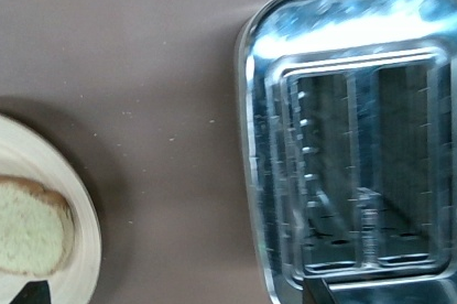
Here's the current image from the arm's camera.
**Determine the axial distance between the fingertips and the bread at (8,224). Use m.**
0.294 m.

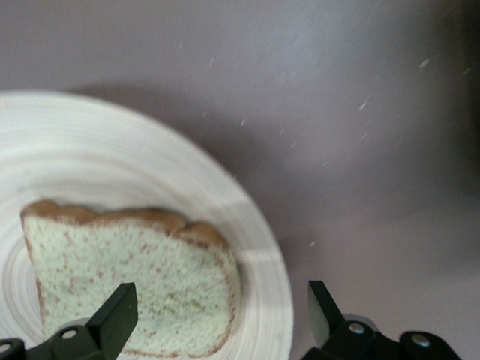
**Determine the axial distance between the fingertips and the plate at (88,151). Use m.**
0.020 m.

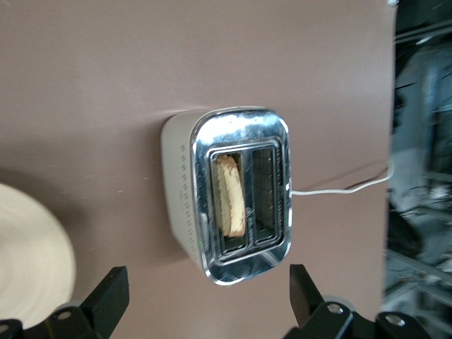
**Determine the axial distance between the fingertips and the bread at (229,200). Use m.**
0.179 m.

